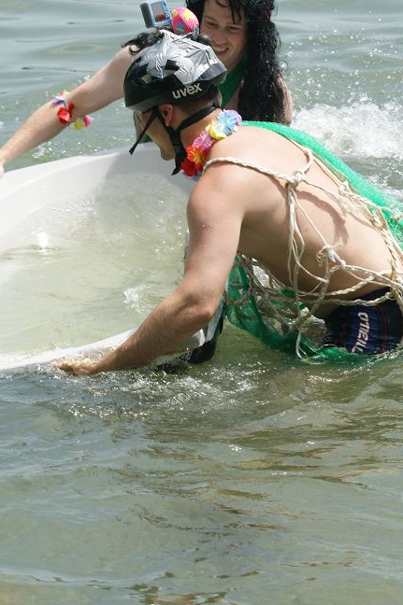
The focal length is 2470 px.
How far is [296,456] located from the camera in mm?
7527

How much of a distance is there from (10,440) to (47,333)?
149cm

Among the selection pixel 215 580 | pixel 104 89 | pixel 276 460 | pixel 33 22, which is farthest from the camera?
pixel 33 22

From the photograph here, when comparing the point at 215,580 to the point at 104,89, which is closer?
the point at 215,580

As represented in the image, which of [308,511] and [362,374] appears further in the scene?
[362,374]

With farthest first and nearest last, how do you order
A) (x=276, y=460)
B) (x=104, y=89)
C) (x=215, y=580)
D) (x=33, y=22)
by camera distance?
(x=33, y=22)
(x=104, y=89)
(x=276, y=460)
(x=215, y=580)

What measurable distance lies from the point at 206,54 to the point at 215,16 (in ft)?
8.38

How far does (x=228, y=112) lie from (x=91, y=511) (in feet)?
5.38

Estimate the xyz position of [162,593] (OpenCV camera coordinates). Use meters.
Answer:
(-0.10, 0.73, 6.18)

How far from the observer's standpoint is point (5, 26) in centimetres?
1894

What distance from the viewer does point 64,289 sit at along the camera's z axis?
10154 mm

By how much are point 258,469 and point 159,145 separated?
54.1 inches

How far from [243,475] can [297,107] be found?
27.6 ft

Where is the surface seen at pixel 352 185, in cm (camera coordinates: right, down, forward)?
(53, -41, 864)

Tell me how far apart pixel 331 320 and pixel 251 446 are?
1.19 metres

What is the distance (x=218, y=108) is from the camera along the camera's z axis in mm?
8086

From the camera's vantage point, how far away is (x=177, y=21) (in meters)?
10.4

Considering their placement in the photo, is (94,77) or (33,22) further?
(33,22)

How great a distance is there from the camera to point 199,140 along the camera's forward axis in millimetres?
7830

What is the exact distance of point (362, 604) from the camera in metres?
6.04

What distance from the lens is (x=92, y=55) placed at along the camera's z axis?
17.6 m

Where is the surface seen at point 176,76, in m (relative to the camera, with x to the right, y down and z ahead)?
(-0.08, -0.72, 7.78)

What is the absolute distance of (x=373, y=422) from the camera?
7.99m
